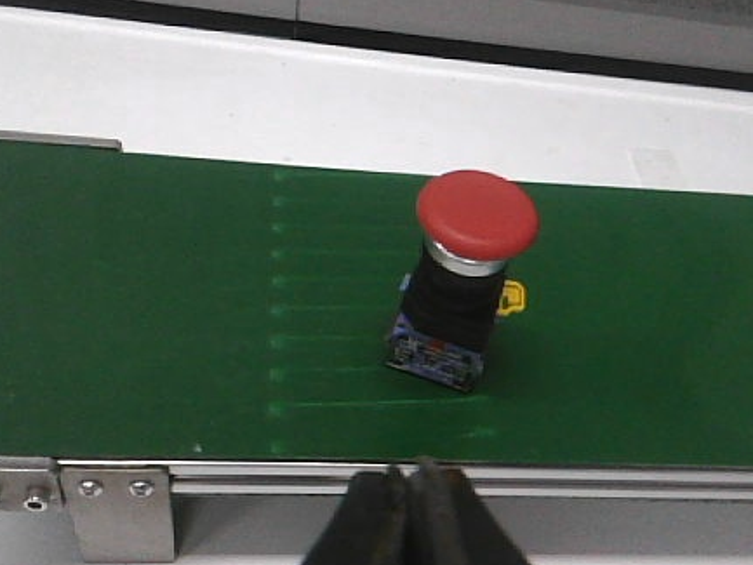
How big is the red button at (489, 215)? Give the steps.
Physical span ≈ 3.8 cm
Edges: (418, 215), (538, 215)
Span in the image = 538 − 418 = 120 px
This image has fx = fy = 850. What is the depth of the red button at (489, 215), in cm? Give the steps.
Depth = focal length × physical span / span in the image = 850 × 3.8 / 120 = 26.9 cm
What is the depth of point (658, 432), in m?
0.313
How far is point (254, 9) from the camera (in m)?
0.545
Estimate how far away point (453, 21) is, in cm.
55.4
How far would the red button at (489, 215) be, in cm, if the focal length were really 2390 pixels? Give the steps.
Depth = focal length × physical span / span in the image = 2390 × 3.8 / 120 = 75.7 cm
